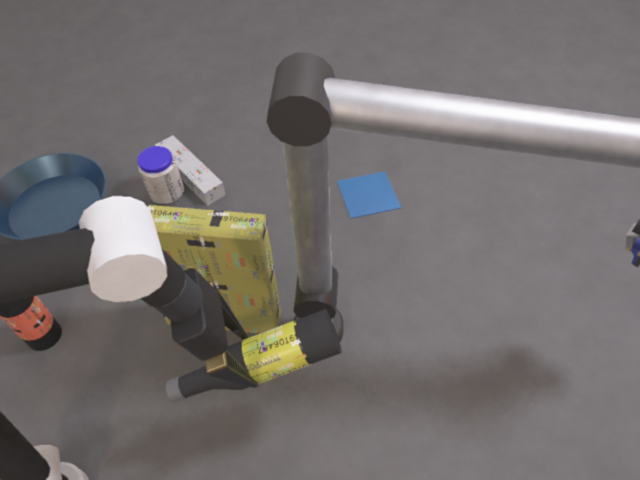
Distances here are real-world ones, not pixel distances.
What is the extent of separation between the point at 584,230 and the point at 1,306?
1046 mm

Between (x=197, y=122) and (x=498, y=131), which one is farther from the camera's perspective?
(x=197, y=122)

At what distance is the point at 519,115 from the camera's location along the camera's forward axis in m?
0.557

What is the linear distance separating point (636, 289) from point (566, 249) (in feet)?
0.450

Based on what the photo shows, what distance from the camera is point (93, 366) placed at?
942mm

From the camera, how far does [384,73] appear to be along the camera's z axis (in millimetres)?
1420

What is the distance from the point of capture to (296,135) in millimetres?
566

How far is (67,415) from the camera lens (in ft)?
2.923

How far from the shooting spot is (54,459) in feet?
2.459

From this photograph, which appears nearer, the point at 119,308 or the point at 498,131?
the point at 498,131

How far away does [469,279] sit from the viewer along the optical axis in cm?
102.9

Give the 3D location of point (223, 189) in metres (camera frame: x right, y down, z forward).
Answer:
(-0.202, -0.106, 1.161)

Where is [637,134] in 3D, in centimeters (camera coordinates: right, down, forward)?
(32.1, -10.7, 56.0)

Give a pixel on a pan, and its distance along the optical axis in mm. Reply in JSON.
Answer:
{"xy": [49, 195], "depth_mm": 1184}

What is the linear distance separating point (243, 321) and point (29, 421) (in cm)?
37.2

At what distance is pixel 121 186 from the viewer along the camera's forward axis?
1.200 m

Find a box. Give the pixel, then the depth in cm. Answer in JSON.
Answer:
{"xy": [194, 172], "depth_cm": 116.5}

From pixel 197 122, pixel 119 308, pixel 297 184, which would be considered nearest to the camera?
pixel 297 184

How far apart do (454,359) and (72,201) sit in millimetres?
837
